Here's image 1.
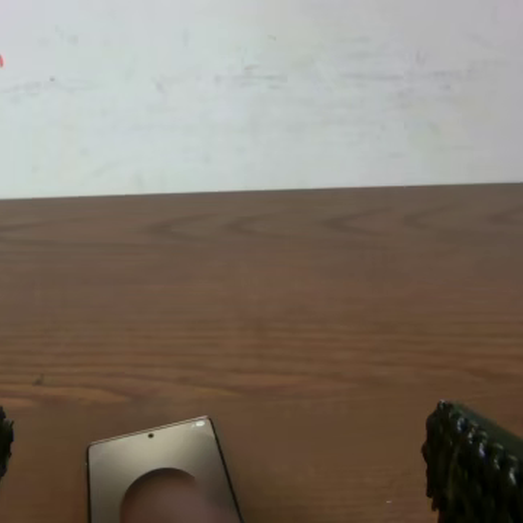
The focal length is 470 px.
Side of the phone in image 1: left.
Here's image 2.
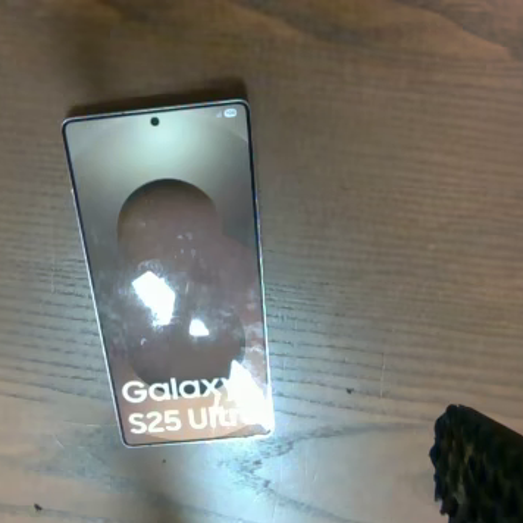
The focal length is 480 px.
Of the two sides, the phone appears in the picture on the left.
